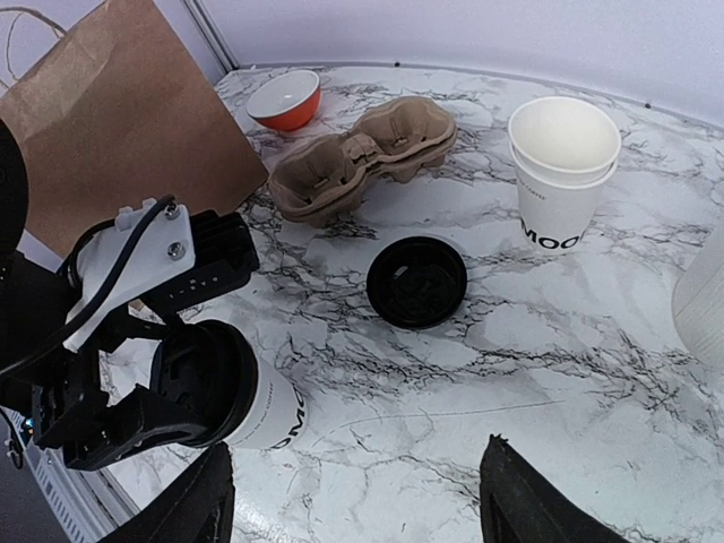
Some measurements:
The distance of the black lid located at (419,276) from the brown paper-pulp cup tray located at (405,135) is about 193 mm.
The span of the black lid located at (419,276) from edge to edge is 89 mm.
Measured from the camera, the closer of the black lid located at (419,276) and the brown paper-pulp cup tray located at (405,135) is the black lid.
